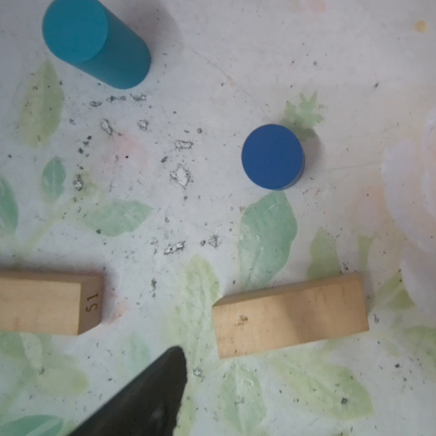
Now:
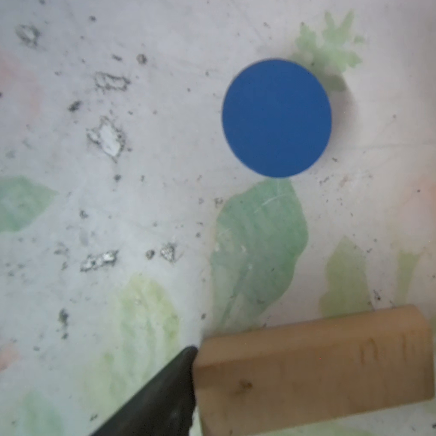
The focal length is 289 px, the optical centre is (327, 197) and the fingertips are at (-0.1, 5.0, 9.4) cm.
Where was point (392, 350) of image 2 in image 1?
[336, 295]
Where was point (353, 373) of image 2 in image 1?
[311, 311]
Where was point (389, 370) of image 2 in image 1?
[334, 309]
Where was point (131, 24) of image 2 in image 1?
[194, 112]
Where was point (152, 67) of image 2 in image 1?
[204, 134]
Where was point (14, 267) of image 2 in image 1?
[129, 253]
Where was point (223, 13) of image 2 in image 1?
[242, 101]
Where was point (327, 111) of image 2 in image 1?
[300, 150]
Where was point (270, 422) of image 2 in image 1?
[260, 345]
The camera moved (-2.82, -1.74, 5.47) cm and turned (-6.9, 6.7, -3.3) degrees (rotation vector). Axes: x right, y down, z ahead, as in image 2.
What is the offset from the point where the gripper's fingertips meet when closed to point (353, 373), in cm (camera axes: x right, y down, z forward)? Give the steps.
In image 1: (311, 311)
Lens distortion: small
With the camera's turn undone = (311, 311) rotated by (6.9, -6.7, 3.3) degrees = (273, 272)
Disparity in y = 272 - 373 = -101 px
Pixels from centre = 272 - 197 = 75 px
Depth = (focal length * move down - pixels from centre * move ahead) / disparity = (289 * (-1.74) - 75 * 5.47) / (-101) = (-502.86 - 410.25) / (-101) = -913.11 / (-101) = 9.0 cm
Right of the camera: about 0.8 cm
Down from the camera: about 5.1 cm
Offset = (right, down, depth) - fingertips = (0.8, 5.1, 9.0) - (-0.1, 5.0, 9.4) = (0.9, 0.1, -0.4) cm
Between the fingers? yes
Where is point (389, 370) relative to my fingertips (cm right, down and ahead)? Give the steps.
In image 1: (334, 309)
Lens distortion: small
With the camera's turn undone = (334, 309) rotated by (6.9, -6.7, 3.3) degrees = (295, 270)
Disparity in y = 270 - 370 = -100 px
Pixels from centre = 270 - 197 = 73 px
Depth = (focal length * move down - pixels from centre * move ahead) / disparity = (289 * (-1.74) - 73 * 5.47) / (-100) = (-502.86 - 399.31) / (-100) = -902.17 / (-100) = 9.0 cm
Right of the camera: about 1.9 cm
Down from the camera: about 5.0 cm
Offset = (right, down, depth) - fingertips = (1.9, 5.0, 9.0) - (-0.1, 5.0, 9.4) = (2.0, 0.0, -0.4) cm
Between the fingers? maybe
